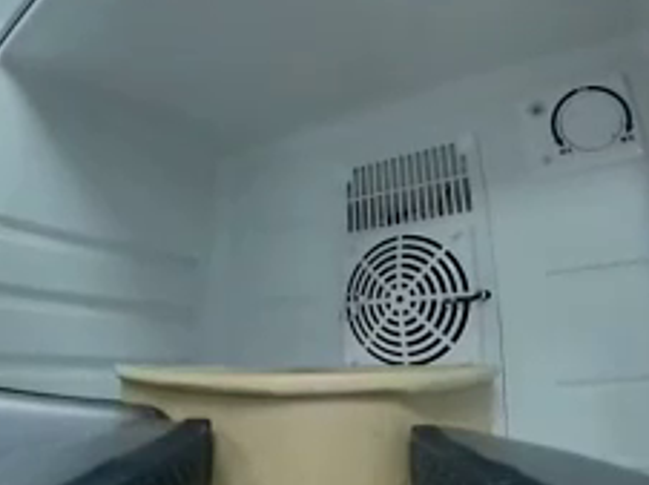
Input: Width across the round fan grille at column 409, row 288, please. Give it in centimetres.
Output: roughly 8.2 centimetres
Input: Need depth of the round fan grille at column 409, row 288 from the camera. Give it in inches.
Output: roughly 10.4 inches
